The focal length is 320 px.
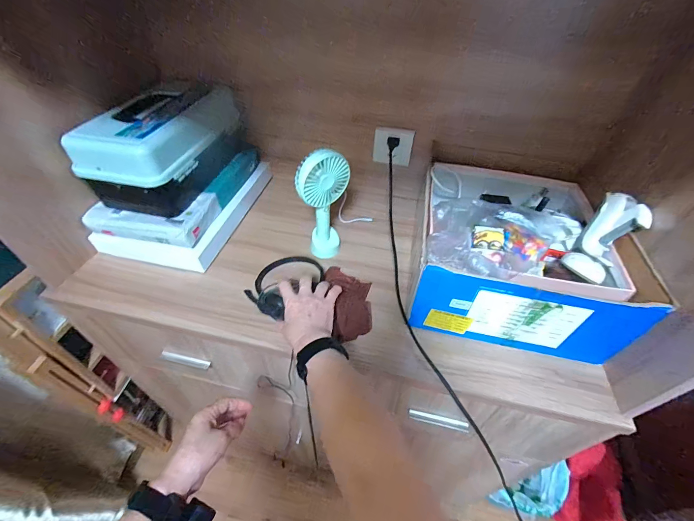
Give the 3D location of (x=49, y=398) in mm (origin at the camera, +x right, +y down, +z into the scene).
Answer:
(-800, 372, 853)

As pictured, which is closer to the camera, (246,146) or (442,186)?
(442,186)

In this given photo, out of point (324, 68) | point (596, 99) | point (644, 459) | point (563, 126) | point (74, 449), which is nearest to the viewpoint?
point (596, 99)

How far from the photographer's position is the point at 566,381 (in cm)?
50.4

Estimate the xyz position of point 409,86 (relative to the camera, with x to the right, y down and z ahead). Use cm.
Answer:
(14.8, -41.2, 74.5)

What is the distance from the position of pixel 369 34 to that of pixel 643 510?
1710 millimetres

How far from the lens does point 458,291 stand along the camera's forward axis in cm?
46.4

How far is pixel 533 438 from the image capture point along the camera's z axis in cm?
55.2

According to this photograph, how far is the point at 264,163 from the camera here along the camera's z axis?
0.797m

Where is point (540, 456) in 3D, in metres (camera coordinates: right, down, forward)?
(0.362, 0.365, 0.598)

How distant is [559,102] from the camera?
59.3 cm

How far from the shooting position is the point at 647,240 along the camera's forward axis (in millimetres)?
465

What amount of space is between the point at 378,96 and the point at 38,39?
0.622 meters

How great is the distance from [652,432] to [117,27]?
1834mm

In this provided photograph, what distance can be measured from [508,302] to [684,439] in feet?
3.737

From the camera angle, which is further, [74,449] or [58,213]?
[74,449]

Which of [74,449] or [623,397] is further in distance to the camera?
[74,449]

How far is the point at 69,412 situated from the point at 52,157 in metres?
0.780

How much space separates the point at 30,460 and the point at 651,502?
1.917 m

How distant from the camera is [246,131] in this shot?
0.741m

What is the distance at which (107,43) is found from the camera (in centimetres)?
55.4

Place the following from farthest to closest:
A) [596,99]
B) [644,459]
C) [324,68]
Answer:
[644,459] → [324,68] → [596,99]

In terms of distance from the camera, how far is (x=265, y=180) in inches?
31.65
